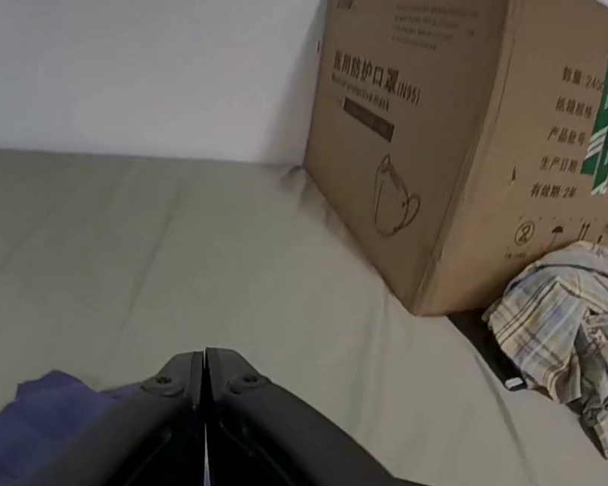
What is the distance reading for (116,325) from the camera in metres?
0.468

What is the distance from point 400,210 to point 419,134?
0.121 metres

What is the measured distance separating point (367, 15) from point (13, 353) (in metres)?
0.800

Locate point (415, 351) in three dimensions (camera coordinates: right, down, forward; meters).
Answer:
(0.148, 0.143, 0.550)

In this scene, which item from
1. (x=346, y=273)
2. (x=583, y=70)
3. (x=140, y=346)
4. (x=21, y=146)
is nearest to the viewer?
(x=140, y=346)

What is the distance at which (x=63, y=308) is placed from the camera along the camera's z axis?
1.522 feet

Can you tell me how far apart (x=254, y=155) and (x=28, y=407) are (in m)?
0.846

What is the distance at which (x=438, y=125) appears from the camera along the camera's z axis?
0.572 metres

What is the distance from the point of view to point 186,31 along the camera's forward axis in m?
0.855

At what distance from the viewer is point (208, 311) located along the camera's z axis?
1.757 feet

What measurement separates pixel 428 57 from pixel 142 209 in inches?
21.36

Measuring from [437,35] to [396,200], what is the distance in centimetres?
26.0

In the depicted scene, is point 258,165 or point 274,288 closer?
point 274,288

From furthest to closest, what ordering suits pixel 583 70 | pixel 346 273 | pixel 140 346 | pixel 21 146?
pixel 21 146, pixel 346 273, pixel 583 70, pixel 140 346

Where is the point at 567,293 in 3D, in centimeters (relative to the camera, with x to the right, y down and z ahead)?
(36.3, 8.1, 52.8)

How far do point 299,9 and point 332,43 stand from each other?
121 millimetres

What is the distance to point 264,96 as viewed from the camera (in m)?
0.992

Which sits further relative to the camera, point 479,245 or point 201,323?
point 479,245

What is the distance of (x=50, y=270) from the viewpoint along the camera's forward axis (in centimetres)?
51.5

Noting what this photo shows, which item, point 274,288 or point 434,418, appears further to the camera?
point 274,288

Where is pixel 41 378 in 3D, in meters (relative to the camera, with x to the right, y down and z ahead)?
(-0.252, 0.147, 0.362)

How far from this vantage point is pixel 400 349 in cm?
54.6

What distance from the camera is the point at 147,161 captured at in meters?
0.929
